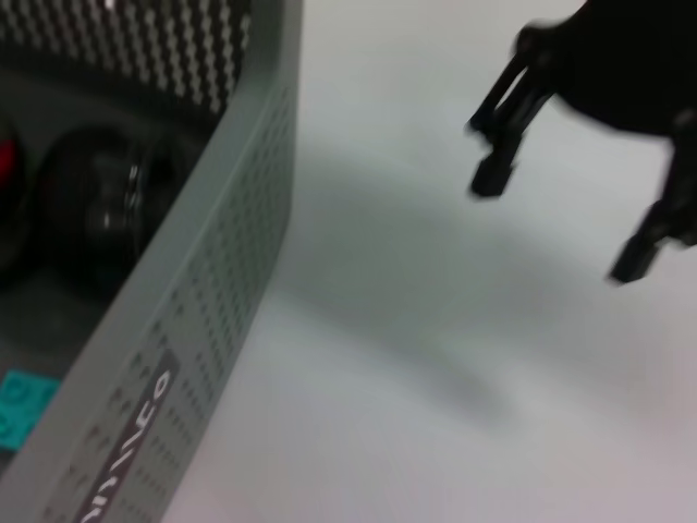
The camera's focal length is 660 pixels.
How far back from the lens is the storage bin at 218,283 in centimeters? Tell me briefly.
Approximately 22.5 centimetres.
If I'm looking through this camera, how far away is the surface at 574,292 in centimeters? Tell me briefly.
Estimated at 34.4 centimetres.
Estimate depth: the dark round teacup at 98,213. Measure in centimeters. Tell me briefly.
Roughly 26.4 centimetres from the viewpoint.
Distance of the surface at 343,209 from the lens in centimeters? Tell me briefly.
It's roughly 35.7 centimetres from the lens.
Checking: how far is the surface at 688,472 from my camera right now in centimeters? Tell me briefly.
30.3 centimetres or so.
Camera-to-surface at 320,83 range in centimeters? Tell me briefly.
40.0 centimetres or so.
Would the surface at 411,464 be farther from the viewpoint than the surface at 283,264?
Nope.
